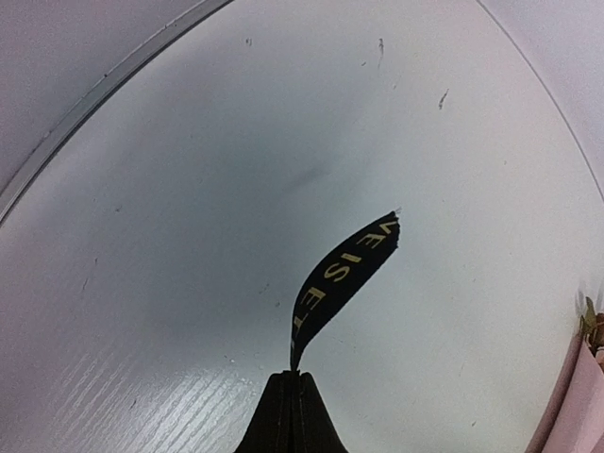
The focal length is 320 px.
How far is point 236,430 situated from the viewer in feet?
0.476

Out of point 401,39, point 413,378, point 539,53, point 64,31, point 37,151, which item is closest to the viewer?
point 64,31

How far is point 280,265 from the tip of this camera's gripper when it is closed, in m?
0.076

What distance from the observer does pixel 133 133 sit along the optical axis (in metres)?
0.147

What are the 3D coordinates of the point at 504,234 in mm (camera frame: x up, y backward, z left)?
(-11, -223, -171)

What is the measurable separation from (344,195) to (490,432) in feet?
0.808

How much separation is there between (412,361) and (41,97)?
0.856ft

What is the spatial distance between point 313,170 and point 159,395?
5.72 inches

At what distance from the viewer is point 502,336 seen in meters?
0.212

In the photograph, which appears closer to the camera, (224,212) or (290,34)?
(224,212)

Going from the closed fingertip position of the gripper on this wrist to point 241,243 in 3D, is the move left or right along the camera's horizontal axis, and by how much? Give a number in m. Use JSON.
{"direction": "left", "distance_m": 0.027}

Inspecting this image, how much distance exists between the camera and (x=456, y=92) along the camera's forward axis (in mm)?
223

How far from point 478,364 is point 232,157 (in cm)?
22.8

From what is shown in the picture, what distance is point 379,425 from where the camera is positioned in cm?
17.1

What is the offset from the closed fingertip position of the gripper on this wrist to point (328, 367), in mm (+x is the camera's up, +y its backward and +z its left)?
(-30, -71, -19)

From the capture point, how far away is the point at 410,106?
204mm

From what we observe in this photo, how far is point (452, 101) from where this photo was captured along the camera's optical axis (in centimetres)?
22.0

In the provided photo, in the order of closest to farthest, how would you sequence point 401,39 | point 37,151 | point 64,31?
point 64,31, point 37,151, point 401,39

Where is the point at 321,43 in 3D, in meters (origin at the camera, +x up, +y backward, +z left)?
(0.115, -0.188, -0.018)

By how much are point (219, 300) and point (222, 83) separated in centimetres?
11.6

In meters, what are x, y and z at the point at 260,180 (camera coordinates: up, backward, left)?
(0.021, -0.165, 0.018)

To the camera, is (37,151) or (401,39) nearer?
(37,151)

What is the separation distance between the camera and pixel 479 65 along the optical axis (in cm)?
24.2

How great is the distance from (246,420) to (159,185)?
13.0 cm

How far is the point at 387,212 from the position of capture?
0.613 ft

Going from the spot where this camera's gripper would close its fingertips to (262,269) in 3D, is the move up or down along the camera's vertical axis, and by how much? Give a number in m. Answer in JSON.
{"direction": "up", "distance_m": 0.027}

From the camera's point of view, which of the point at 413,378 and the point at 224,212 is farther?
the point at 413,378
